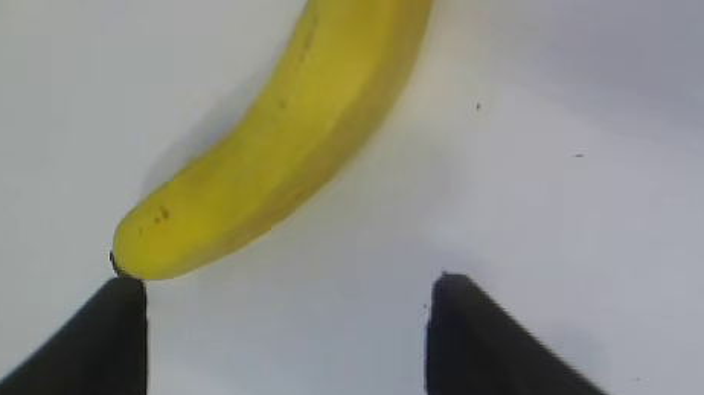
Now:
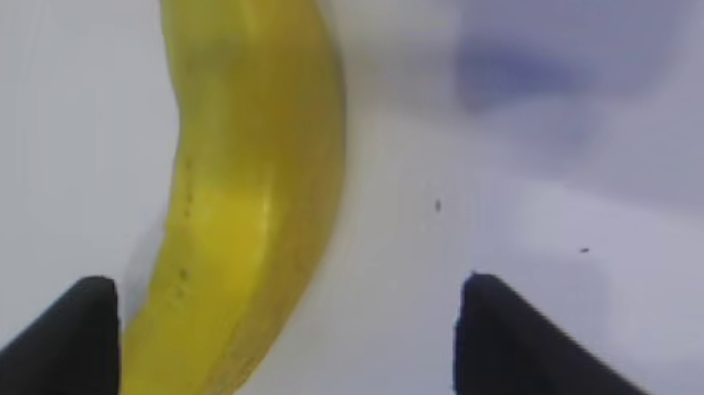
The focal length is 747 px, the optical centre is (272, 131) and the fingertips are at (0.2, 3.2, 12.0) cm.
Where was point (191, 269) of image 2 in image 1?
[290, 101]
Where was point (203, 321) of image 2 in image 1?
[287, 143]
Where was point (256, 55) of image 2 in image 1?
out of view
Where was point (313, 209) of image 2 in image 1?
[387, 86]
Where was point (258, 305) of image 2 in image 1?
[330, 143]
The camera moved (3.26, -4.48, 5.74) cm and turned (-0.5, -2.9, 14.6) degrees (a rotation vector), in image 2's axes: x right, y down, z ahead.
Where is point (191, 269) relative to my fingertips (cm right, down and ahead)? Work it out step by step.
Same point in image 1: (290, 101)
Lens distortion: small
With the camera's turn undone = (290, 101) rotated by (0.5, 2.9, -14.6) degrees = (319, 86)
Shift in y = 86 - 269 = -183 px
Pixels from centre = 86 - 131 = -45 px
Depth = (focal length * move down - pixels from centre * move ahead) / shift = (747 * (-4.48) - (-45) * 5.74) / (-183) = (-3346.56 - (-258.3)) / (-183) = -3088.26 / (-183) = 16.9 cm
Right of the camera = (x - centre x) * depth / focal length = (191 - 272) * 16.9 / 747 = -1.8 cm
Down from the camera = (y - centre y) * depth / focal length = (269 - 131) * 16.9 / 747 = 3.1 cm
From the fingertips = (right, down, depth) - fingertips = (-1.8, 3.1, 16.9) - (0.2, 3.2, 12.0) = (-2.0, -0.1, 4.9) cm
Is that point where the fingertips would close? no
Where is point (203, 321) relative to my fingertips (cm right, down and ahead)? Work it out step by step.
Same point in image 1: (287, 143)
Lens distortion: small
With the camera's turn undone = (287, 143) rotated by (0.5, 2.9, -14.6) degrees = (326, 128)
Shift in y = 128 - 321 = -193 px
Pixels from centre = 128 - 131 = -3 px
Depth = (focal length * move down - pixels from centre * move ahead) / shift = (747 * (-4.48) - (-3) * 5.74) / (-193) = (-3346.56 - (-17.22)) / (-193) = -3329.34 / (-193) = 17.3 cm
Right of the camera = (x - centre x) * depth / focal length = (203 - 272) * 17.3 / 747 = -1.6 cm
Down from the camera = (y - centre y) * depth / focal length = (321 - 131) * 17.3 / 747 = 4.4 cm
From the fingertips = (right, down, depth) - fingertips = (-1.6, 4.4, 17.3) - (0.2, 3.2, 12.0) = (-1.8, 1.2, 5.3) cm
Is that point where the fingertips would close? no
